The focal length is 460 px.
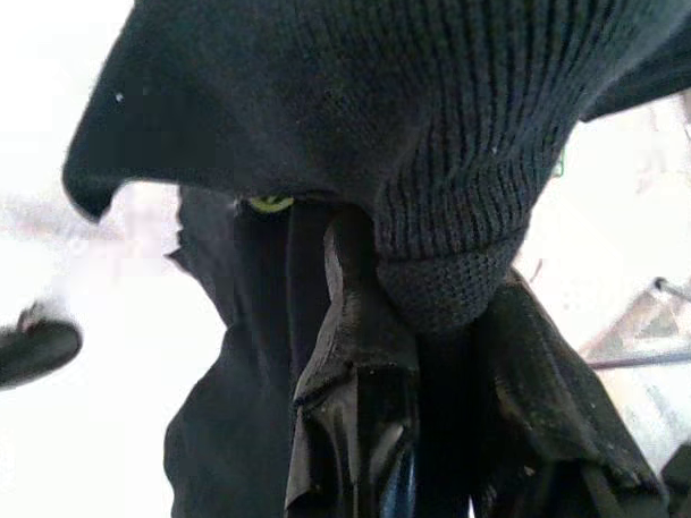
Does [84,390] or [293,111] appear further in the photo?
[84,390]

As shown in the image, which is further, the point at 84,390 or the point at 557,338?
the point at 84,390

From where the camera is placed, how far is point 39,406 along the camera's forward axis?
2.030 ft

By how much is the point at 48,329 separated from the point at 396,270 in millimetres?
674

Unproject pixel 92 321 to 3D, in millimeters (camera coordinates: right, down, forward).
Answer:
(-353, 87, 640)

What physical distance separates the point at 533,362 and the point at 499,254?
0.047ft

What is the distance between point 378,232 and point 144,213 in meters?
0.66

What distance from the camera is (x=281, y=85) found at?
66 mm

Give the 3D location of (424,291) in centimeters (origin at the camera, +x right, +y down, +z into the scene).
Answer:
(1.1, 0.5, 6.3)

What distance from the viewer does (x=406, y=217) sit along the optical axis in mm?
60

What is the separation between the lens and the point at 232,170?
10.4 centimetres

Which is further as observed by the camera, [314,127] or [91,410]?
[91,410]

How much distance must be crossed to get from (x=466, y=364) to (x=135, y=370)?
2.294ft

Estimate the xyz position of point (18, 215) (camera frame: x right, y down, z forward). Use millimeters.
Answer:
(-423, -56, 590)

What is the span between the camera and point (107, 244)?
0.64m

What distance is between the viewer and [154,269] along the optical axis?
0.67 m

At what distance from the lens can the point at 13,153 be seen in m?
0.58

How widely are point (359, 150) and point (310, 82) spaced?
1.1 cm

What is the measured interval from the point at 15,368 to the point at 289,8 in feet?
2.23

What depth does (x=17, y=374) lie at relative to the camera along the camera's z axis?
22.77 inches

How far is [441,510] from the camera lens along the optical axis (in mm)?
65
